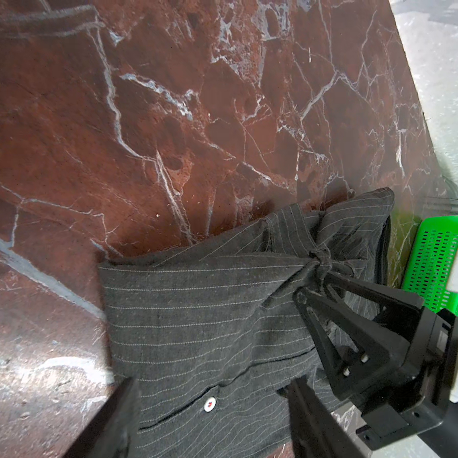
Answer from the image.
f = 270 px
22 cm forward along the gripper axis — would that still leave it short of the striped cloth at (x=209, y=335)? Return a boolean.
false
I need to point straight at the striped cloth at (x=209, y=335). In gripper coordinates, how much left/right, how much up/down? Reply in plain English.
You'd move 0.2 cm to the left and 7.0 cm down.
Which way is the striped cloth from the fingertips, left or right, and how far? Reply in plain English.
0.2 cm to the left, more or less.
